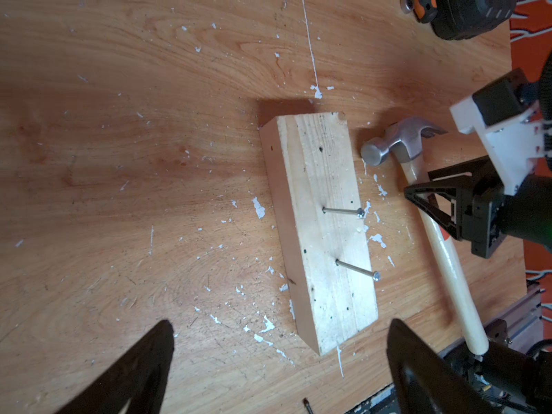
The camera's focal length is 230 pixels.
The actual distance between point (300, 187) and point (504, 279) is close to 54.8 centimetres.
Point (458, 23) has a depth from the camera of 33.6 centimetres.
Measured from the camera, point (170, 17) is 19.0 centimetres away.
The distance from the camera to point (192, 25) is 19.8 centimetres.
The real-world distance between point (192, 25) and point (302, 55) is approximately 11.5 centimetres.
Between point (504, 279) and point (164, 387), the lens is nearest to point (164, 387).
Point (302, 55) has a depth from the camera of 25.0 centimetres.
